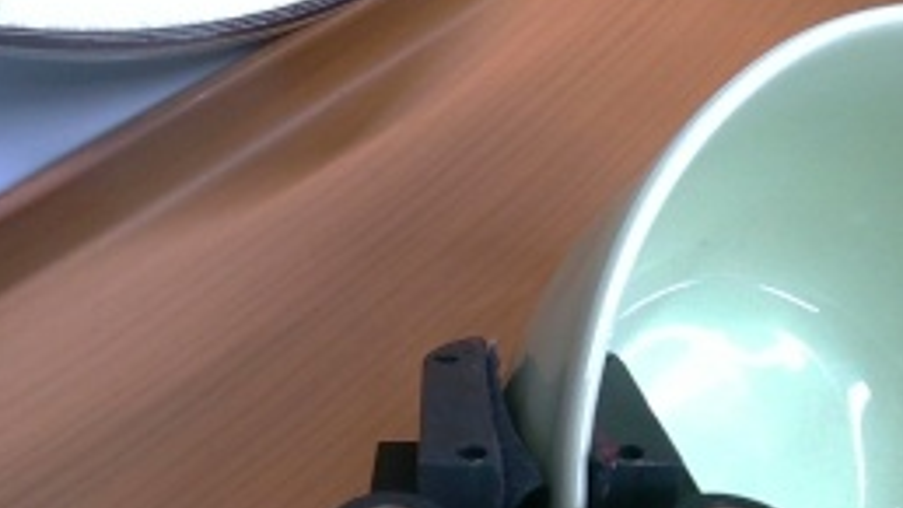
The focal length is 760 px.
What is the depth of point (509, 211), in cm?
14.8
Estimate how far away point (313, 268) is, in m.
0.130
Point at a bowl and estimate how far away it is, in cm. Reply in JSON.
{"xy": [887, 299], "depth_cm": 14.1}
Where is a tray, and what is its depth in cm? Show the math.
Pixel: (134, 352)
Edges: (204, 86), (399, 435)
Size in the image = sqrt((399 - 204)**2 + (435 - 86)**2) = 400 px
Actual size ~ 6.4 cm
Depth = focal length * actual size / size in the image = 760 * 6.4 / 400 = 12.2 cm
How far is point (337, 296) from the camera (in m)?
0.131
